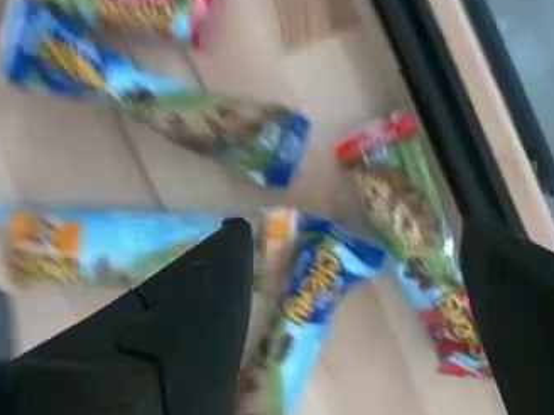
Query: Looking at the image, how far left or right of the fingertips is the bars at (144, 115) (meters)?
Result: Left: 0.083 m
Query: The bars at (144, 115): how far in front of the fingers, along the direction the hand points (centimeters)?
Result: 12.4 cm
